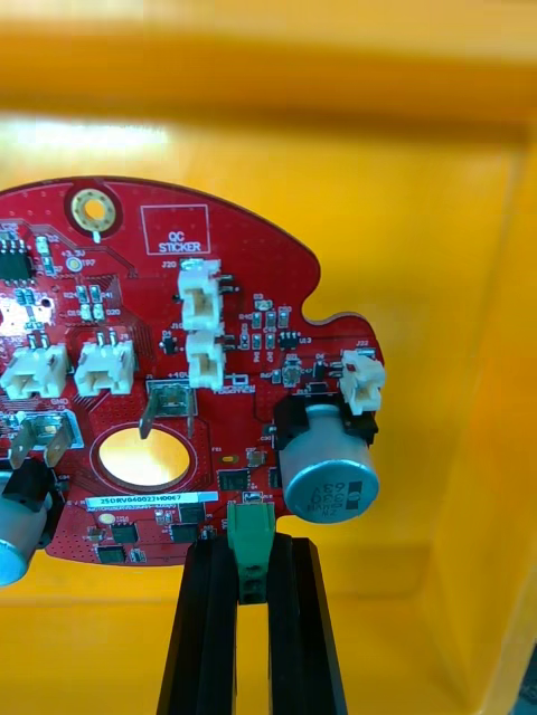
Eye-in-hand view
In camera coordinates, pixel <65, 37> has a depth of 4.6 in.
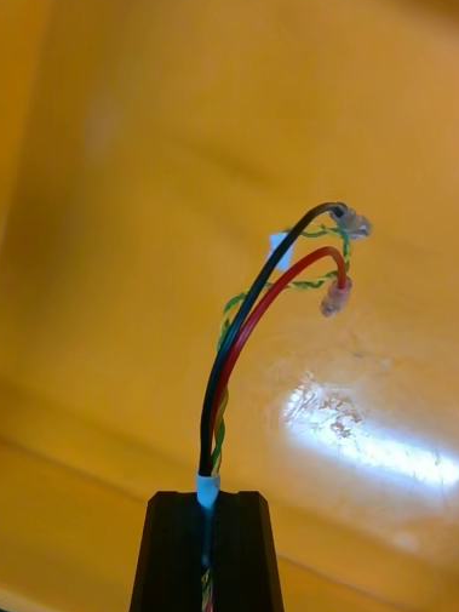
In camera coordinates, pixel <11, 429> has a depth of 9.9 in.
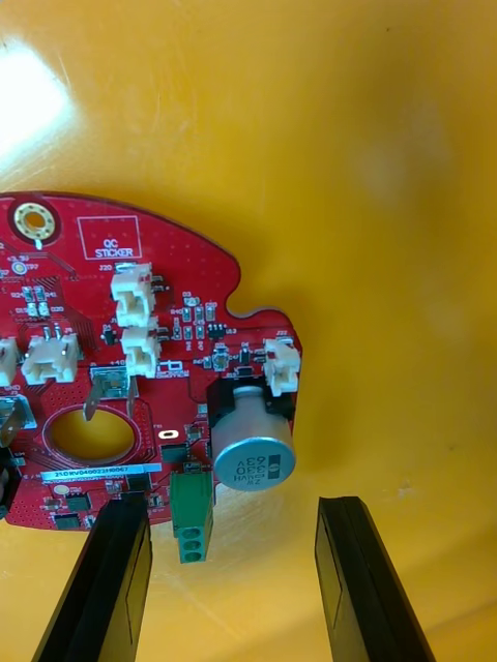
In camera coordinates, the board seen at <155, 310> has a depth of 3.0 in.
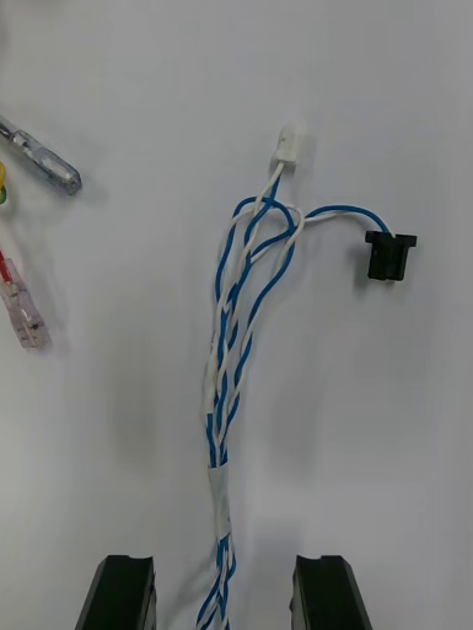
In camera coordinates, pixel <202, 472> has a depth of 4.9 in.
